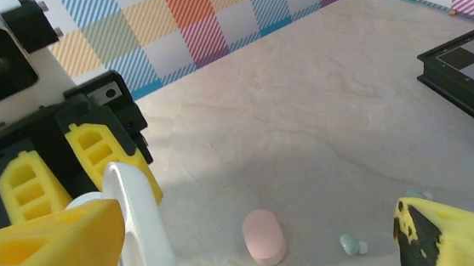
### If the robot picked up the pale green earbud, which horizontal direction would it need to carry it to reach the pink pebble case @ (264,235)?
Left.

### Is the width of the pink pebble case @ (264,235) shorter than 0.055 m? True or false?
True.

